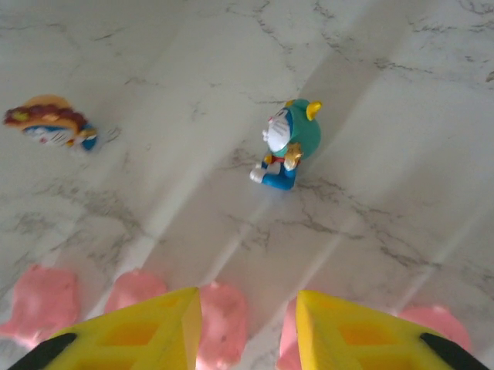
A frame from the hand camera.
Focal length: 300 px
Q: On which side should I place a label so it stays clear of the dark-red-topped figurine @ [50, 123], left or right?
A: right
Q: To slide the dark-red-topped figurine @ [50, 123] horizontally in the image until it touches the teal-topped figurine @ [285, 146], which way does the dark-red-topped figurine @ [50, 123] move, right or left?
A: right
